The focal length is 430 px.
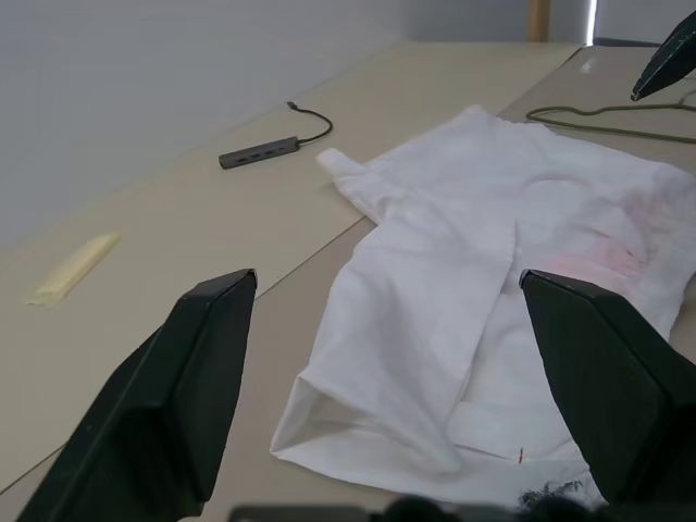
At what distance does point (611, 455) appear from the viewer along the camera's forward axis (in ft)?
0.23

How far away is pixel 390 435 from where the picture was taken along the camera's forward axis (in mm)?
240

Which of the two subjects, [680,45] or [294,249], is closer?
[680,45]

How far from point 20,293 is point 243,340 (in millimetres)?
534

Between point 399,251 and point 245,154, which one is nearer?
point 399,251

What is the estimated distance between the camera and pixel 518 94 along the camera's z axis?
60.8 cm

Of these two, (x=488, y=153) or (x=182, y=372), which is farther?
(x=488, y=153)

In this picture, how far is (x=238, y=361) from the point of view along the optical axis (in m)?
0.09

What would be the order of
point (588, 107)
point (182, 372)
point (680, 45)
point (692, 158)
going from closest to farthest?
point (182, 372) → point (680, 45) → point (692, 158) → point (588, 107)

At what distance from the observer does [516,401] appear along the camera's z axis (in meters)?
0.25

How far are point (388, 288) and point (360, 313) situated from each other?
0.04 m

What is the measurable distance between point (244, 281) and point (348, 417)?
0.19m

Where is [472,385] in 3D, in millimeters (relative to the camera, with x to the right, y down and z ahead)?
(78, 77, 265)

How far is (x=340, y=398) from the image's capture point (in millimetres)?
231

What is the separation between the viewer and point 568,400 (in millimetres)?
83

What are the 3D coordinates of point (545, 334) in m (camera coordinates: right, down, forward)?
(0.044, 0.016, 0.093)

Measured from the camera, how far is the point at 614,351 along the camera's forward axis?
7.0 cm

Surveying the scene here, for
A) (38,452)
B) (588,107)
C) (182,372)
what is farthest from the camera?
(588,107)

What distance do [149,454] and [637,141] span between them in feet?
1.76

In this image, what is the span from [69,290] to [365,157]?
380 millimetres

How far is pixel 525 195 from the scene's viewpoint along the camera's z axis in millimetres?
390

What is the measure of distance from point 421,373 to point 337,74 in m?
0.69

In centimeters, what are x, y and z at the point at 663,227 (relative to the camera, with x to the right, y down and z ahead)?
(24.0, -2.5, 31.9)
